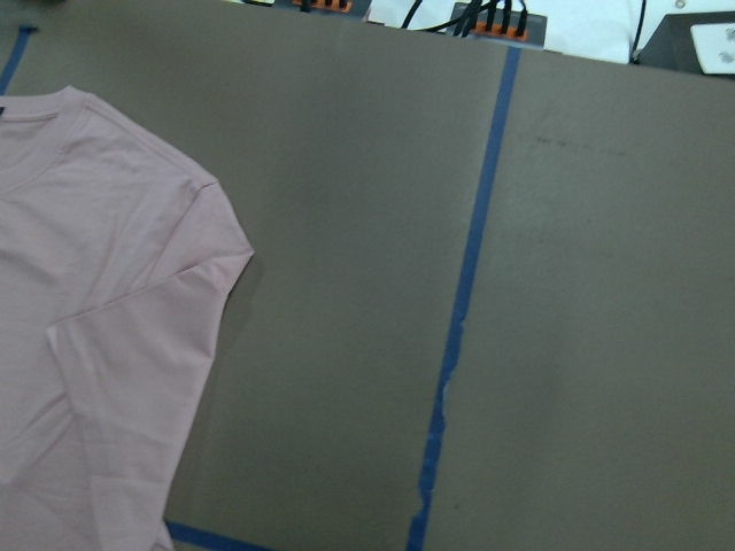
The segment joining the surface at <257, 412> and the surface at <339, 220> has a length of 5.7 inches.
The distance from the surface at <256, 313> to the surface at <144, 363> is 3.3 inches.
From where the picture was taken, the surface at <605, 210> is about 15.0 inches away.
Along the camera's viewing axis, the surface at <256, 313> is 14.7 inches out.
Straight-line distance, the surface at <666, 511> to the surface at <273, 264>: 11.9 inches.
